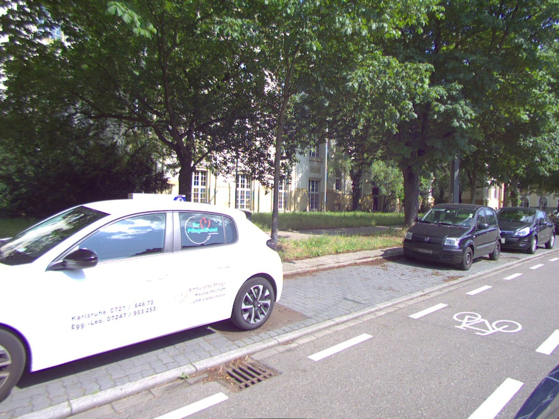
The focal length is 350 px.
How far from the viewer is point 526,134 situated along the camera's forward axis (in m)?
16.0

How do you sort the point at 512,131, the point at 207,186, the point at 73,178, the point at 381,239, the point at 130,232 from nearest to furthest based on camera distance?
the point at 130,232
the point at 381,239
the point at 73,178
the point at 512,131
the point at 207,186

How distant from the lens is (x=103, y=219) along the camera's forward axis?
9.77 feet

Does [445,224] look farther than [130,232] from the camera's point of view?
Yes

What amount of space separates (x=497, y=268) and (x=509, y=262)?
1.10 metres

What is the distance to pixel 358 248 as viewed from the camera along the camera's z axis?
33.2 ft

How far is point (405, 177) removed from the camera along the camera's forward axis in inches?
583

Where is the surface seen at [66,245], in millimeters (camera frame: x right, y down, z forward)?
(-1766, 286, 2877)

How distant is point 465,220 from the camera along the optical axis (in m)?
10.3

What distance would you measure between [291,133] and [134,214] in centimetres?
1208

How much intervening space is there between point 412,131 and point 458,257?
26.8ft

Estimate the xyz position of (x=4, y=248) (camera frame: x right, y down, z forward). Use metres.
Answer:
(-2.48, 0.33, 3.12)

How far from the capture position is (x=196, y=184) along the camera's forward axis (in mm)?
27026

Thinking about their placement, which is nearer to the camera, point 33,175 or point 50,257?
point 50,257

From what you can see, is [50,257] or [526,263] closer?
[50,257]

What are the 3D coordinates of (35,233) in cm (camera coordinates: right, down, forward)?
(-262, 24, 372)

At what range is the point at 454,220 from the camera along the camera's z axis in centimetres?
994

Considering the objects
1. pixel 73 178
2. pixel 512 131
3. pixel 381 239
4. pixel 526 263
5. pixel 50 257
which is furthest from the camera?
pixel 512 131

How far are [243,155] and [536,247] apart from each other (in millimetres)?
11820

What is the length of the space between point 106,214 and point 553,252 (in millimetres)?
13865

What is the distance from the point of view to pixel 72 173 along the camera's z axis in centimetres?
1578

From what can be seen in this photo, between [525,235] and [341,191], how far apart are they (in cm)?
2934

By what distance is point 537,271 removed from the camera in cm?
820
